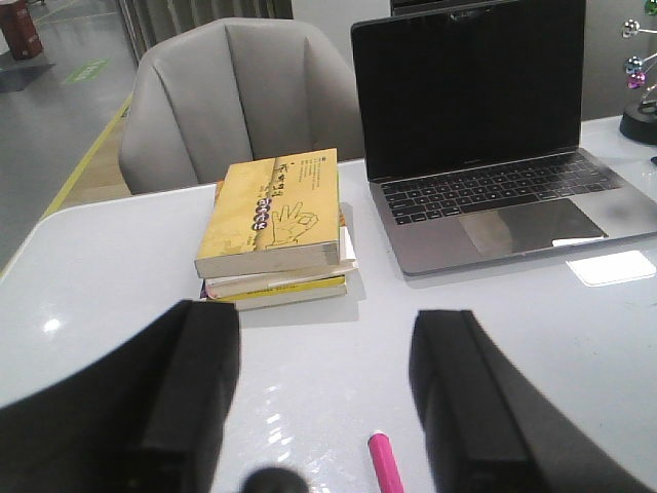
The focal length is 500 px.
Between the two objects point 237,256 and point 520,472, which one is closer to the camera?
point 520,472

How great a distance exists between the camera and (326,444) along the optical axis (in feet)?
1.254

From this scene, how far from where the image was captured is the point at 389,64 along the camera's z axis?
63.8 centimetres

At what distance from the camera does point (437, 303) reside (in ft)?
1.622

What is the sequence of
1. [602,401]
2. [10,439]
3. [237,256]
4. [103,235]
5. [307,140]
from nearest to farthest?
1. [10,439]
2. [602,401]
3. [237,256]
4. [103,235]
5. [307,140]

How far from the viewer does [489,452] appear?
7.2cm

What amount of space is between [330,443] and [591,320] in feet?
0.841

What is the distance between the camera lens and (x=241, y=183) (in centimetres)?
62.2

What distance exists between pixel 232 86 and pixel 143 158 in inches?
9.20

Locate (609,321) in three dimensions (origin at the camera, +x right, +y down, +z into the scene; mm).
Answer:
(247, 87, 449)

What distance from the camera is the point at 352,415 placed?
0.401 meters

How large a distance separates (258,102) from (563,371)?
2.548 ft

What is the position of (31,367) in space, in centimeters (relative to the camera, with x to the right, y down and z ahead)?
(-28.8, 13.9, 49.0)

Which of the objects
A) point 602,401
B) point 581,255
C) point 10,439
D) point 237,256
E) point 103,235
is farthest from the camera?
point 103,235

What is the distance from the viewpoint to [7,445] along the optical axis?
61mm

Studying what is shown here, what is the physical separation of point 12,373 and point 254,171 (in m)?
0.336

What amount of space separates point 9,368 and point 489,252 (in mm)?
494

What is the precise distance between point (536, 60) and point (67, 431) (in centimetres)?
70.4

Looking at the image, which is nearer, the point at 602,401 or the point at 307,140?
the point at 602,401

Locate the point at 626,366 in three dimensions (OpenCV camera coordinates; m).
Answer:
(0.239, 0.114, 0.408)

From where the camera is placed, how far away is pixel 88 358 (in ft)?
1.609

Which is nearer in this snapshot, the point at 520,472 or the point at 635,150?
the point at 520,472

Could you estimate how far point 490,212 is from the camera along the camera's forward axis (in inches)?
23.53
